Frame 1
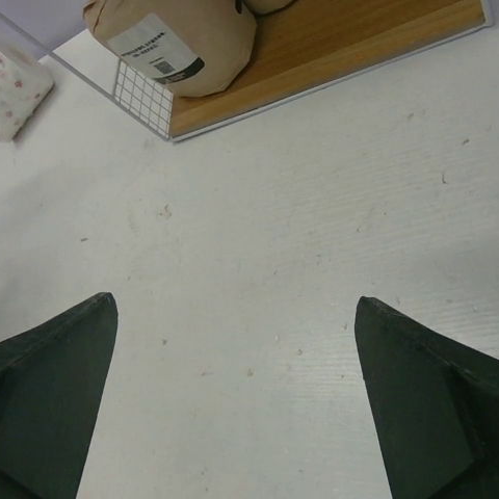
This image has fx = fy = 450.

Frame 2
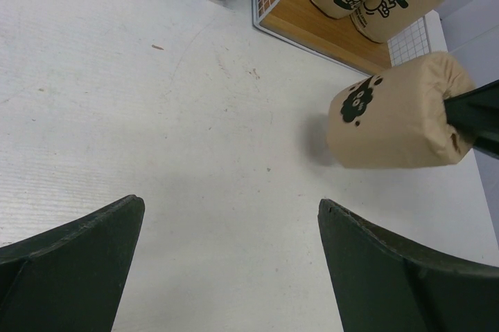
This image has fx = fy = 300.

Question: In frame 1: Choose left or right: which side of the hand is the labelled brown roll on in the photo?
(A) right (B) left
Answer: B

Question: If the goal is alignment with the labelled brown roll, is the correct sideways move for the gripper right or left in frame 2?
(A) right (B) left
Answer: A

